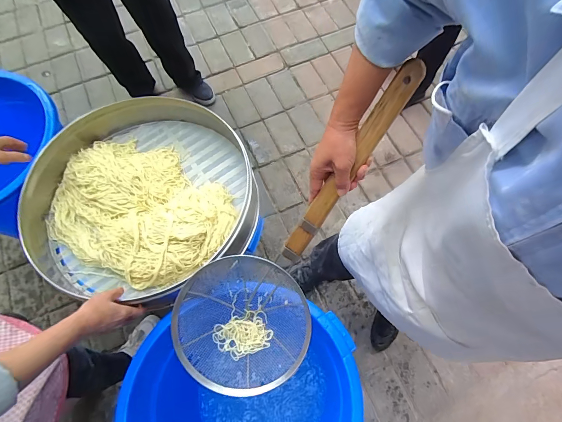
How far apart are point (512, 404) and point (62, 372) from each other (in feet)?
4.530

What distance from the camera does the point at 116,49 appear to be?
1.522 meters

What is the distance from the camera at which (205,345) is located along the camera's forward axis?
0.647 metres

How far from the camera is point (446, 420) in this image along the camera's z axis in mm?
1024

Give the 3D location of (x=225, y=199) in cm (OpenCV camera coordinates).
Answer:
(-14.0, -2.6, 83.5)

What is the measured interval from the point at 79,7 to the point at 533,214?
5.517 ft

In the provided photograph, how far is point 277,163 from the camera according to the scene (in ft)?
5.050

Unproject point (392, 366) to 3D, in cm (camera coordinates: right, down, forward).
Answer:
(41.6, 58.2, 111.6)

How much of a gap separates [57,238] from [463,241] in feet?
2.999

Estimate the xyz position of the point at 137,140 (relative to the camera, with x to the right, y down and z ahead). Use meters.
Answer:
(-0.403, -0.195, 0.953)

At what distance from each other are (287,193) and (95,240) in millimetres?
817

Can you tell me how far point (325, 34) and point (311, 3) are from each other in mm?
260

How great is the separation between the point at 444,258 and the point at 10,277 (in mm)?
1654

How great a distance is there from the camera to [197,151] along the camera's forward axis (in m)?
0.931

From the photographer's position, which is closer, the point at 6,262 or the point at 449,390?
the point at 449,390

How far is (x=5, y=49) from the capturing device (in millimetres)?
1929

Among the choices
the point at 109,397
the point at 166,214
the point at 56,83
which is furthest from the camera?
the point at 56,83

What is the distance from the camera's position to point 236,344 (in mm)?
658

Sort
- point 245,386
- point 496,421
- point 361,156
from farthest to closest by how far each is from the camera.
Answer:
1. point 496,421
2. point 245,386
3. point 361,156

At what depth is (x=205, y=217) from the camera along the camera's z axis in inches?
30.83

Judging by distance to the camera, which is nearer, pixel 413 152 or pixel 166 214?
pixel 166 214

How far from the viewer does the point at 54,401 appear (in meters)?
0.695
